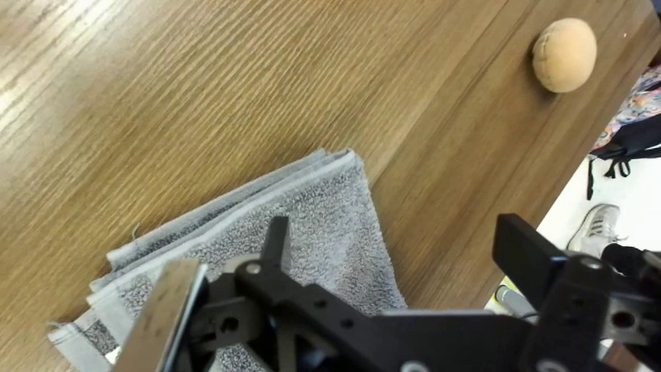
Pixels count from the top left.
If you measured straight from the tan round ball at column 564, row 55 to the towel at column 330, row 222 with a ruler, what would you get? I need it in centimeters. Digits only. -> 19.9
Is the tan round ball at column 564, row 55 further back in the scene than the table at column 206, row 104? True or false? -> True.
how far is it the table at column 206, row 104 to point column 234, row 278
I need it in centimeters. Digits only. -> 12.3
From this vantage point, how far off is the towel at column 330, row 222? I need it in centimeters. Digits only. -> 23.6
